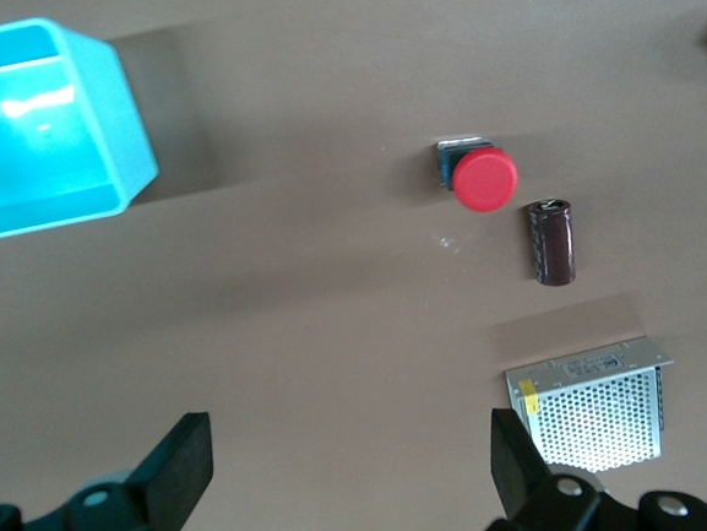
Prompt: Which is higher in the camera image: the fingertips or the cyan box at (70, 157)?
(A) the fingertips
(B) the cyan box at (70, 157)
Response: (B) the cyan box at (70, 157)

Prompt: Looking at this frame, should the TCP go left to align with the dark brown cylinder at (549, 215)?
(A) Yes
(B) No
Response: (B) No

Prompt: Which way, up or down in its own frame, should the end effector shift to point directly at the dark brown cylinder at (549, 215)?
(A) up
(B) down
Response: (A) up

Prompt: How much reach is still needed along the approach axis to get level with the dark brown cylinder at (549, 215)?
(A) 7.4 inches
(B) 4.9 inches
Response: (A) 7.4 inches

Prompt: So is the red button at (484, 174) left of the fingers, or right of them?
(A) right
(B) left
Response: (A) right

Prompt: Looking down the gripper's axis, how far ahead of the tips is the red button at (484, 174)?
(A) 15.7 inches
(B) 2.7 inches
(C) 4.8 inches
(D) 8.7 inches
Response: (C) 4.8 inches

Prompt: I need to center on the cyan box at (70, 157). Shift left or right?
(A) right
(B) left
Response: (B) left

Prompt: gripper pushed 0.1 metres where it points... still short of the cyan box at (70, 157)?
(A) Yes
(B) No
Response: (A) Yes

